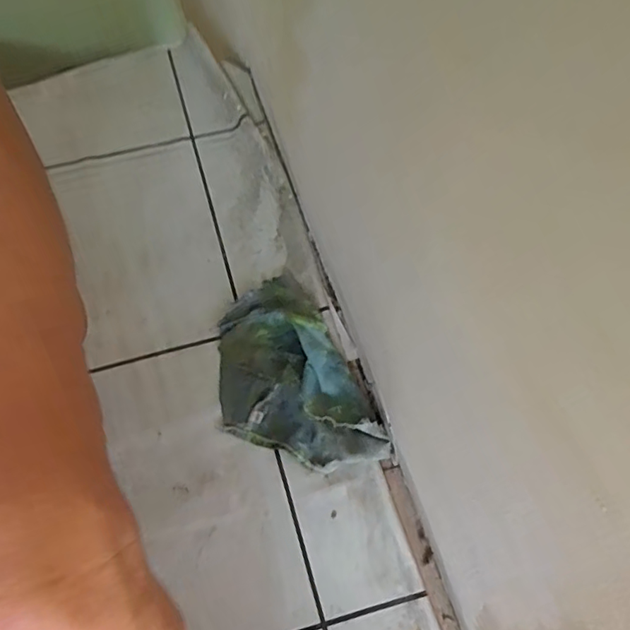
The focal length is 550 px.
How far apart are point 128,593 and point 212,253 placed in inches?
23.35

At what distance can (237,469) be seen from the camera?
0.56 metres

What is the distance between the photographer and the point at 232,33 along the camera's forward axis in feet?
3.58

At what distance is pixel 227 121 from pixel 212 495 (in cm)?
50.7

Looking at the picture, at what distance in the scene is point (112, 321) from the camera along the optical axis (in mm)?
648

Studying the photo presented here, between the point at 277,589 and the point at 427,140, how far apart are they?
52.0cm

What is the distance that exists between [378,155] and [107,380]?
39.9 cm

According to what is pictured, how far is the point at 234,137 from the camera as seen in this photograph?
780mm

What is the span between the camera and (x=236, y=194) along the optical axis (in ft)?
2.43

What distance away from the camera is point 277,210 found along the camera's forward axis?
2.369ft

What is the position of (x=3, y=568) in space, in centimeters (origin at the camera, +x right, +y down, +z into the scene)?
(-7.0, 5.6, 11.5)

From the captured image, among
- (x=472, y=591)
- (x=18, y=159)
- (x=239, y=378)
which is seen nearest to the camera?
(x=18, y=159)

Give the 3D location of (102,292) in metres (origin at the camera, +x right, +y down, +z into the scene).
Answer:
(-0.250, -0.025, 0.648)

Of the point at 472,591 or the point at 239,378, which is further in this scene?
the point at 239,378

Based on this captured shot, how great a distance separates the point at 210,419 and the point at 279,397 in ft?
0.26

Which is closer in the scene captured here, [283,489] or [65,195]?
[283,489]

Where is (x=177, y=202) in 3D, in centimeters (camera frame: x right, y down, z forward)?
(-17.6, -14.1, 72.2)

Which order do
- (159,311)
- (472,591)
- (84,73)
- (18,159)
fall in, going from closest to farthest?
(18,159) → (472,591) → (159,311) → (84,73)

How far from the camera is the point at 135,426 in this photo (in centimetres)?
57.9

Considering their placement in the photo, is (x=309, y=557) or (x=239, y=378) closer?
(x=309, y=557)

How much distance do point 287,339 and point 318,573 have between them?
0.25 meters

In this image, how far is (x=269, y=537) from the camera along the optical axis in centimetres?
52.5

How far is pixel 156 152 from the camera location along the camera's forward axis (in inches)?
30.82
